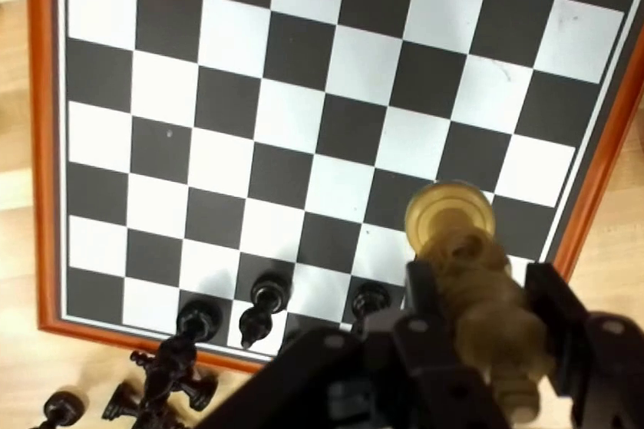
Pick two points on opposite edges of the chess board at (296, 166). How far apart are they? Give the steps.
Actual size ~ 37.9 cm
Edges: (35, 166), (609, 166)
Size in pixels = 609 - 35 = 574 px
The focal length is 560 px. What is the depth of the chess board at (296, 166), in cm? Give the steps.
Depth = focal length * actual size / size in pixels = 560 * 37.9 / 574 = 37.0 cm
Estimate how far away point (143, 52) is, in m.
0.343
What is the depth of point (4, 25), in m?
0.361
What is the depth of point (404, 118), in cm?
34.8
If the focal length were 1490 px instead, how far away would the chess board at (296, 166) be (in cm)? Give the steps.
Depth = focal length * actual size / size in pixels = 1490 * 37.9 / 574 = 98.4 cm
